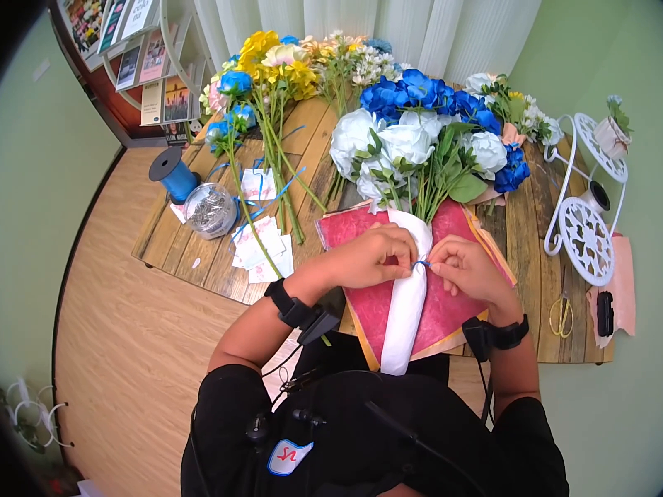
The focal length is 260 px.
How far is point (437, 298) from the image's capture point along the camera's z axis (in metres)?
0.383

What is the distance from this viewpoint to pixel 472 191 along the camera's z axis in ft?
1.343

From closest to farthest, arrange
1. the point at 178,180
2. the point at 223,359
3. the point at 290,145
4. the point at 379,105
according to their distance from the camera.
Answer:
the point at 223,359
the point at 379,105
the point at 178,180
the point at 290,145

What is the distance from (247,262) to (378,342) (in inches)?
10.01

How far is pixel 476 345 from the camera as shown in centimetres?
30.6

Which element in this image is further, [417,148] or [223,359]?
[417,148]

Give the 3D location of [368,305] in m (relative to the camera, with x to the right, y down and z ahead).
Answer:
(0.056, 0.088, 0.384)

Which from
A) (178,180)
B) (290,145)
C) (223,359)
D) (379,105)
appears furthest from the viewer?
(290,145)

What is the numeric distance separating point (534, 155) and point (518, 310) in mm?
536

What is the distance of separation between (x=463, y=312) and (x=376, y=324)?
15.0 cm

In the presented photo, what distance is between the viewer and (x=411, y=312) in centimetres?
34.5

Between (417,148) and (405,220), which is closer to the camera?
(417,148)

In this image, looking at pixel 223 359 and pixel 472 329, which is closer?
pixel 223 359

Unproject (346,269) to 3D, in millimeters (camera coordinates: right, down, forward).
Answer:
(17, 24, 300)

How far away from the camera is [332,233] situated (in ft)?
1.396

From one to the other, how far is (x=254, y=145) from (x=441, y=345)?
560 mm

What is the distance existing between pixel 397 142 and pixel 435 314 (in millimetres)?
272

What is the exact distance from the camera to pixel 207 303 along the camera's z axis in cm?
114.2

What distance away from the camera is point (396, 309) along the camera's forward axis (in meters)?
0.352

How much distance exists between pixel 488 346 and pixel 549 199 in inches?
17.75

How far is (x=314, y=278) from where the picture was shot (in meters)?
0.305

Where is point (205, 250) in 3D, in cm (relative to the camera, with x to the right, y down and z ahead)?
(-24.1, 0.4, 44.4)

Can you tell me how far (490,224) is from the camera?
1.443 feet
